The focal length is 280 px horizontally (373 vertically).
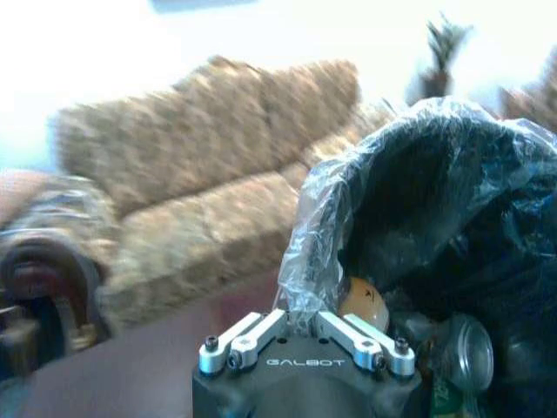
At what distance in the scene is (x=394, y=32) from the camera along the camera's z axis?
261.4 cm

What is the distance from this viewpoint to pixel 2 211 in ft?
3.920

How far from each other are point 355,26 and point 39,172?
94.63 inches

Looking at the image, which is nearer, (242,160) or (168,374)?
(168,374)

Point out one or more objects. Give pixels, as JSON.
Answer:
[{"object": "tan bottle", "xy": [364, 300]}]

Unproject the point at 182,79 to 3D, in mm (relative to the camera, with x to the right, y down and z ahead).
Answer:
(-628, -623, 1787)

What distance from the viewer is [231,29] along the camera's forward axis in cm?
206.5

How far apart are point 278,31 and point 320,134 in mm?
697

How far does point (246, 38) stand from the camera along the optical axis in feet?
6.970

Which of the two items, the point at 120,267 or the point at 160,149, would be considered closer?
the point at 120,267

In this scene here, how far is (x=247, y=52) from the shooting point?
6.932 ft

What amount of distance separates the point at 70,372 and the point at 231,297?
50.0cm

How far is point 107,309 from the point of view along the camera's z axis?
50.78 inches

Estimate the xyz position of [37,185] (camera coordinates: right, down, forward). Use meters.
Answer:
(-1.242, -0.095, 1.434)

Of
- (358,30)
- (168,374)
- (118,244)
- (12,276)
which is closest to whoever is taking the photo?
(168,374)

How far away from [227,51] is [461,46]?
2098 mm

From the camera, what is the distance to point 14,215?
1.210m

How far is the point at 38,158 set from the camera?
1785 mm
